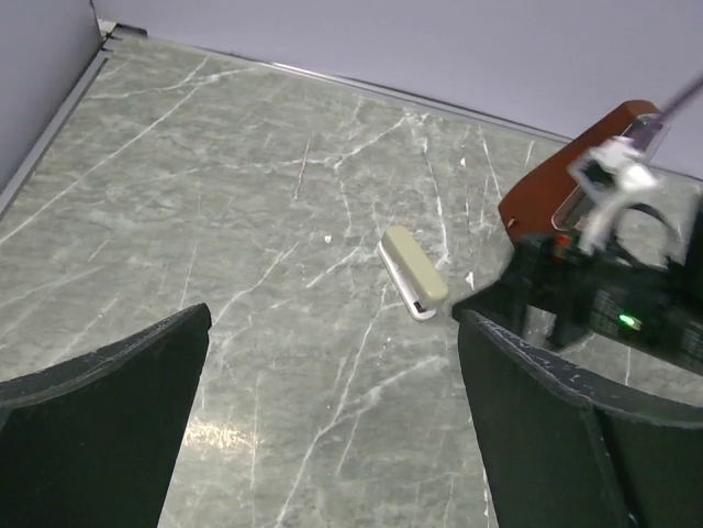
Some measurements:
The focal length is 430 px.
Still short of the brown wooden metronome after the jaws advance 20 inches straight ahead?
no

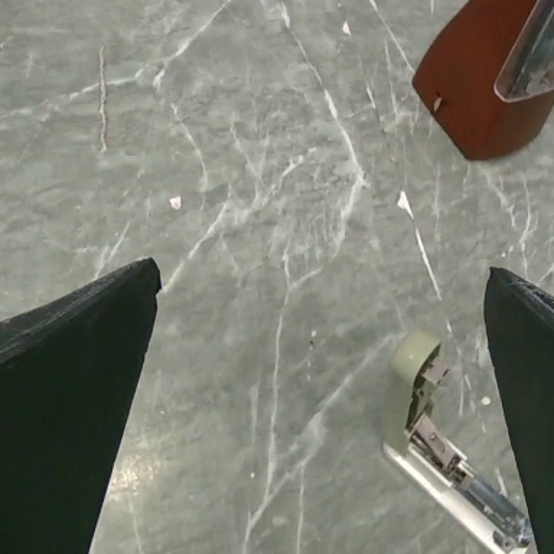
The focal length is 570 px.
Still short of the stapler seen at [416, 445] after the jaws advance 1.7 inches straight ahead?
no

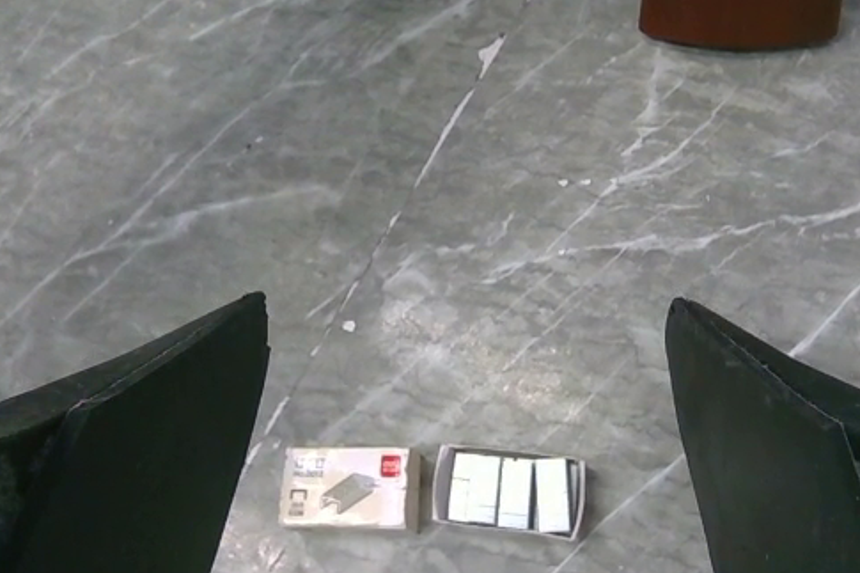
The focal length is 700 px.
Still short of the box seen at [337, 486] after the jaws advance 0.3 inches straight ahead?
yes

